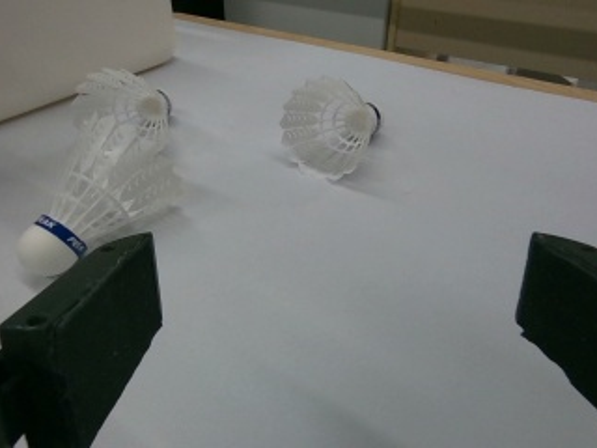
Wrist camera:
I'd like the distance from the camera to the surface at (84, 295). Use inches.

2.7 inches.

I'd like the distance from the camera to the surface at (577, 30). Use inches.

45.1 inches.

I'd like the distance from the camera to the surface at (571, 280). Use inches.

3.0 inches.

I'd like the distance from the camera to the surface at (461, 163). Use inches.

10.8 inches.

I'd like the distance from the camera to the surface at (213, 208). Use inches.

9.4 inches.

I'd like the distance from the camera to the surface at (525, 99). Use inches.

14.0 inches.

